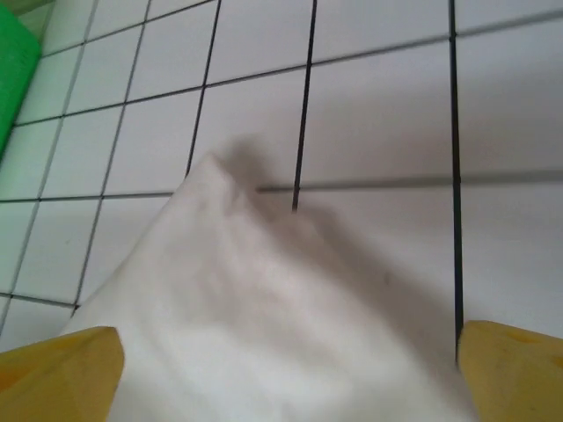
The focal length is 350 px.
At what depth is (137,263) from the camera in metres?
0.23

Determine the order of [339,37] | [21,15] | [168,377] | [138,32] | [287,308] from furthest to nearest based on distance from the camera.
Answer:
[21,15] > [138,32] > [339,37] > [168,377] > [287,308]

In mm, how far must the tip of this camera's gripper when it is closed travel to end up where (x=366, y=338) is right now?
85

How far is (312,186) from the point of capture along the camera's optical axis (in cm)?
23.6

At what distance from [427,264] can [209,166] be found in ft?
0.49

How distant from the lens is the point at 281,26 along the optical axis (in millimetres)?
288

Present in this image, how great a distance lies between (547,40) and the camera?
0.20 m

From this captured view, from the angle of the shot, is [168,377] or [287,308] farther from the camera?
[168,377]

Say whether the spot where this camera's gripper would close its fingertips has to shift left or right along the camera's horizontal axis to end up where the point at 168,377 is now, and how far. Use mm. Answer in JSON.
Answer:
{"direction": "left", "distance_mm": 71}

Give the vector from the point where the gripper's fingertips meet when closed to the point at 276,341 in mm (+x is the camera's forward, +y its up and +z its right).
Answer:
(90, -32, -4)

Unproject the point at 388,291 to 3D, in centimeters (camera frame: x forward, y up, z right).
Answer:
(19.8, -4.4, 6.1)

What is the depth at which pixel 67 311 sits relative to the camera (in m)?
0.30

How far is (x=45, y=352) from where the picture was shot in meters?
0.07

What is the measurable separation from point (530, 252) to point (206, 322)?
0.18 meters

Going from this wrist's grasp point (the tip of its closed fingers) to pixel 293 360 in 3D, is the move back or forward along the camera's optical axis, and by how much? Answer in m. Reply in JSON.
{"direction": "forward", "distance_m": 0.084}

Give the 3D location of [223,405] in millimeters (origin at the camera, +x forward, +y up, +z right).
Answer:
(193, -107, -32)

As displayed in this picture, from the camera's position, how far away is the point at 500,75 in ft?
0.67

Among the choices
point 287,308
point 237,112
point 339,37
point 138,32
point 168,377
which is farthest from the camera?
point 138,32

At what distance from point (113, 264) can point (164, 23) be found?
0.25 meters

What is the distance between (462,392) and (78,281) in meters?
0.30

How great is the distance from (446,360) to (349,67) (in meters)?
0.20

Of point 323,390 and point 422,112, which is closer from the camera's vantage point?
point 323,390

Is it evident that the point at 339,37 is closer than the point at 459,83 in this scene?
No

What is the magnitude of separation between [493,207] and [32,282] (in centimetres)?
39.3

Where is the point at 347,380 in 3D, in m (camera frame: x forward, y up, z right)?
(0.165, -0.079, 0.032)

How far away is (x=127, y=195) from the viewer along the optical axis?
0.31 meters

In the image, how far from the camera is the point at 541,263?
171mm
